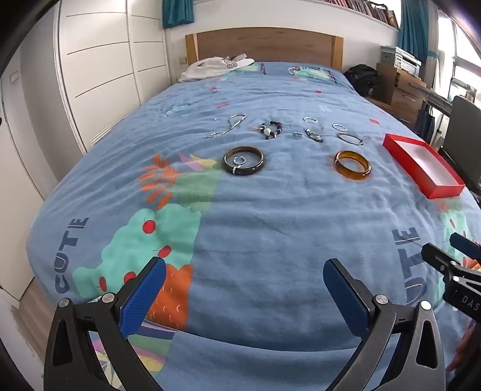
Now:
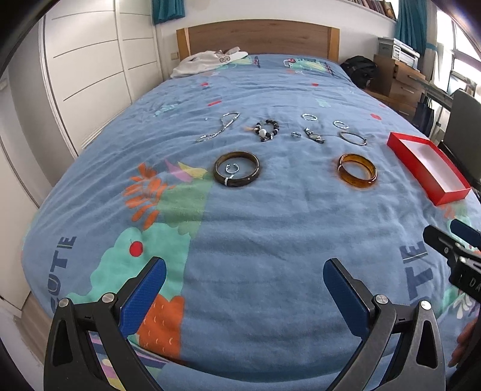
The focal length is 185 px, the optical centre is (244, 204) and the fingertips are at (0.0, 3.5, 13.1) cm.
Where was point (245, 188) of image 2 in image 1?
[252, 176]
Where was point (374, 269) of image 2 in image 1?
[368, 247]
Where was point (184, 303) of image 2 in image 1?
[192, 272]
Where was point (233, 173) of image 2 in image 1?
[241, 164]
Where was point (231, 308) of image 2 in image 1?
[237, 275]
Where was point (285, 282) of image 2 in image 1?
[286, 253]
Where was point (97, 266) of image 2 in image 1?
[109, 242]
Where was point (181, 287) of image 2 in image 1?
[191, 257]
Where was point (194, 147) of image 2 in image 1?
[205, 142]
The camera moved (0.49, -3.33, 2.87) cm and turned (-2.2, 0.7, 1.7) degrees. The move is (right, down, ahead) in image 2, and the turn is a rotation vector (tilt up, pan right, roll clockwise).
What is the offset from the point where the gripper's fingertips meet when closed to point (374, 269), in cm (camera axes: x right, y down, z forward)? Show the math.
In image 1: (368, 247)
Lens distortion: too large to triangulate
Depth by eye ≈ 16.6 cm
Right of the camera ≈ 15.1 cm
Down from the camera ≈ 7.4 cm
Offset = (right, down, depth) − fingertips = (15.1, 7.4, 16.6) − (0.0, 3.5, 13.1) = (15.1, 3.9, 3.5) cm
Between the fingers? no
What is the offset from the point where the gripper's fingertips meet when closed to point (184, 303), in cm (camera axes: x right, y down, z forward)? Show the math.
In image 1: (192, 272)
Lens distortion: too large to triangulate
Depth by eye ≈ 16.5 cm
Right of the camera ≈ -6.2 cm
Down from the camera ≈ 10.2 cm
Offset = (right, down, depth) − fingertips = (-6.2, 10.2, 16.5) − (0.0, 3.5, 13.1) = (-6.2, 6.7, 3.4) cm
Between the fingers? no
